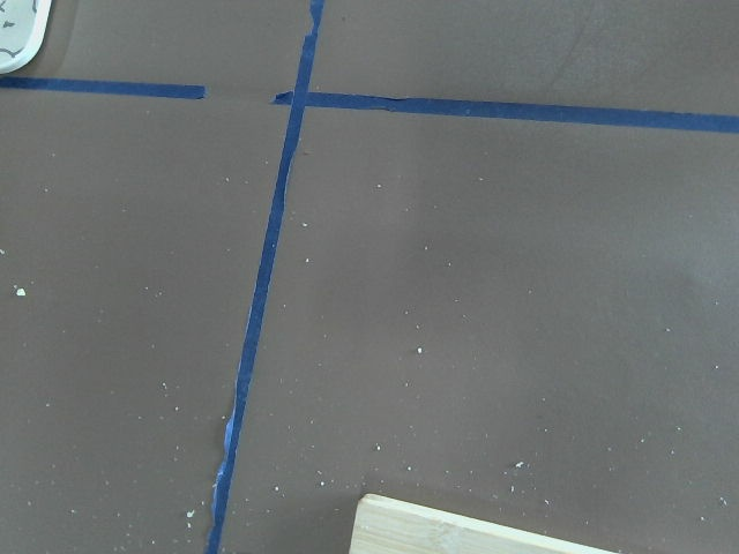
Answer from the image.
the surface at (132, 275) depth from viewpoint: 37.5 centimetres.
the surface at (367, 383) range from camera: 32.6 centimetres.
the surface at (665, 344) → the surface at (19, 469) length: 42.8 centimetres.
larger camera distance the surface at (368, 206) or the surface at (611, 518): The surface at (368, 206).
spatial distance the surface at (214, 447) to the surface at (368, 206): 18.4 centimetres.
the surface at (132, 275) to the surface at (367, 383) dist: 18.5 centimetres.
